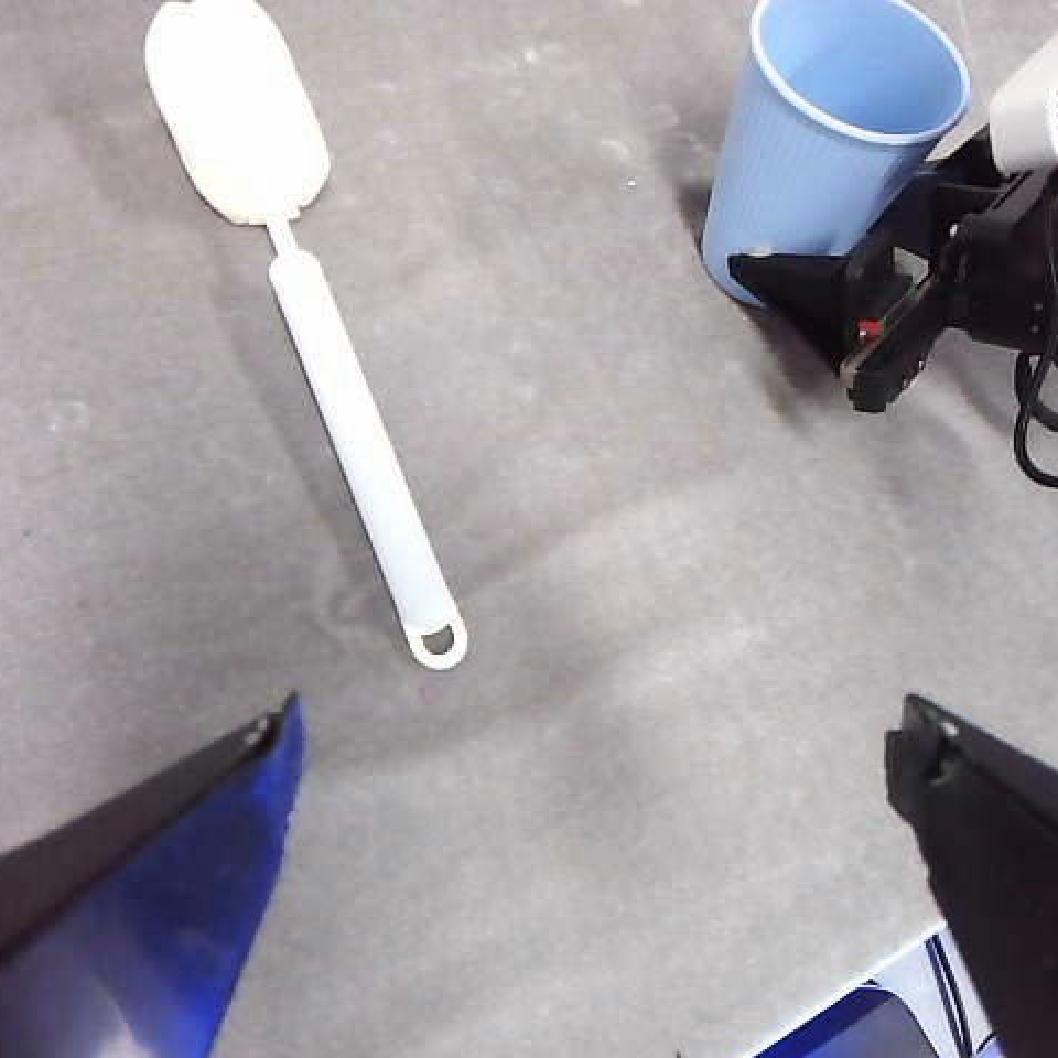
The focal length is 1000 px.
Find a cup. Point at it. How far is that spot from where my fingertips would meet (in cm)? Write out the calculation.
Where the fingertips would meet: at (608, 771), depth ≈ 12.3 cm
Cup: at (851, 89), depth ≈ 39.8 cm
Forward = object depth − fingertip depth = 39.8 − 12.3 = 27.5 cm
Right of the fingertips ≈ 9.8 cm
Down from the fingertips ≈ -20.5 cm
Distance = √(forward² + right² + down²) = √(27.5² + 9.8² + (-20.5)²) = 35.7 cm
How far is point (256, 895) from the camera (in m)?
0.116
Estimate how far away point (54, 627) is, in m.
0.318
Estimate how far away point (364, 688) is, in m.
0.328
